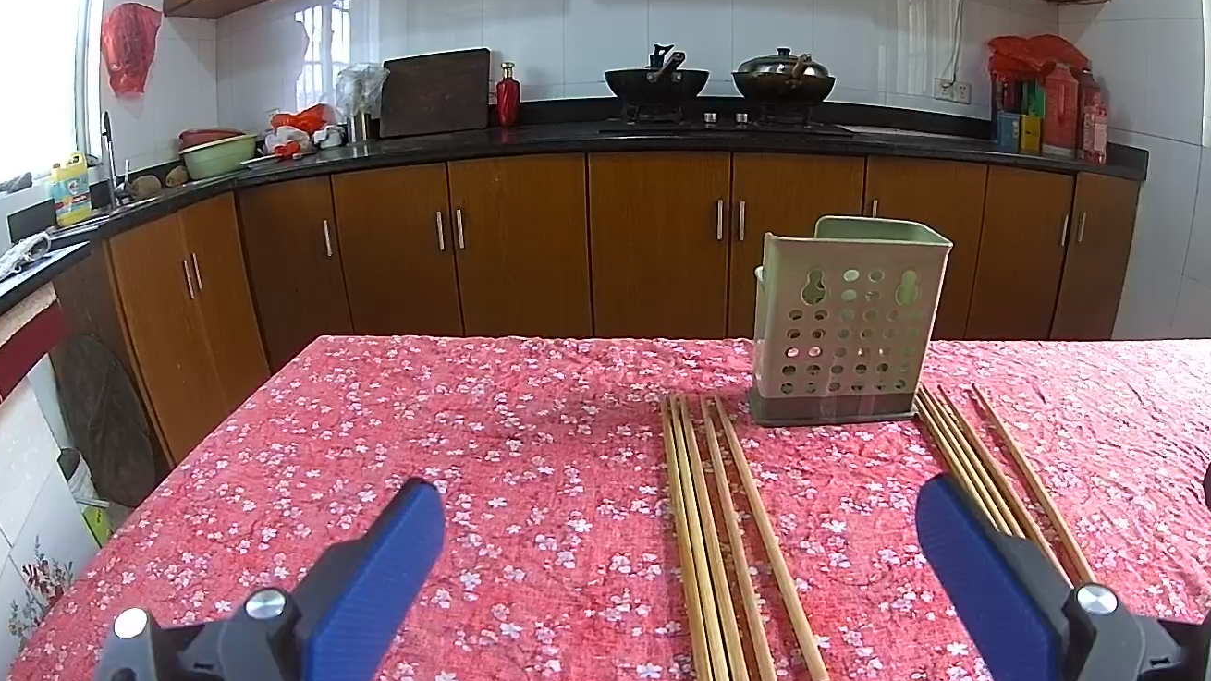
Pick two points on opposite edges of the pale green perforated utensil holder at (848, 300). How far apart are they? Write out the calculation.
Actual size ≈ 15.4 cm
Edges: (844, 421), (857, 217)
Apparent size = √((857 − 844)² + (421 − 217)²) = 204 px
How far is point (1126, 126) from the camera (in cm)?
156.3
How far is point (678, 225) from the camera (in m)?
1.497
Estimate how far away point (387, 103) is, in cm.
172.6
